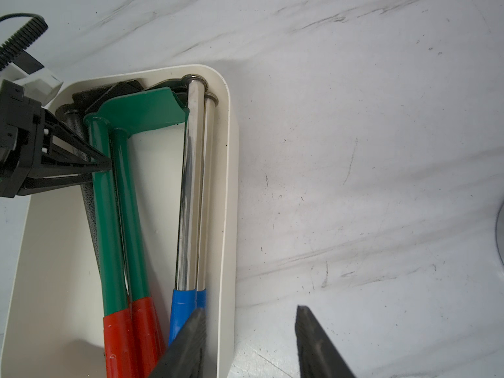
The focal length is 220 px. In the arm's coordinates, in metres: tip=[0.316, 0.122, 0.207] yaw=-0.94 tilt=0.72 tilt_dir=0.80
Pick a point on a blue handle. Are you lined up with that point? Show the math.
Blue handle: pixel (184, 309)
Spot straight below the gripper: (273, 277)
Offset right in the image ≈ -0.092 m
Offset up in the image ≈ -0.027 m
Image right, in the arm's axes = (cos(yaw), sin(yaw)) = (cos(-0.94), sin(-0.94)) = (0.590, -0.808)
Image up, in the arm's axes = (-sin(yaw), cos(yaw)) = (0.808, 0.590)
Move = offset right * image right + offset up * image up = -0.092 * (0.590, -0.808) + (-0.027) * (0.808, 0.590) = (-0.076, 0.058) m
Goal = tip + move = (0.316, 0.122) + (-0.076, 0.058) = (0.240, 0.180) m
Length of the move = sqrt((-0.076)^2 + 0.058^2) = 0.096 m
Lined up (within 0.02 m)? 0.096 >= 0.02, so no
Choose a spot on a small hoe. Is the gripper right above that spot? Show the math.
Small hoe: pixel (107, 237)
Spot straight below the gripper: (273, 277)
Offset right in the image ≈ -0.196 m
Offset up in the image ≈ 0.044 m
Image right, in the arm's axes = (cos(yaw), sin(yaw)) = (cos(-0.94), sin(-0.94)) = (0.590, -0.808)
Image up, in the arm's axes = (-sin(yaw), cos(yaw)) = (0.808, 0.590)
Move = offset right * image right + offset up * image up = -0.196 * (0.590, -0.808) + 0.044 * (0.808, 0.590) = (-0.080, 0.184) m
Goal = tip + move = (0.316, 0.122) + (-0.080, 0.184) = (0.236, 0.306) m
Length of the move = sqrt((-0.080)^2 + 0.184^2) = 0.201 m
Lined up (within 0.02 m)? 0.201 >= 0.02, so no
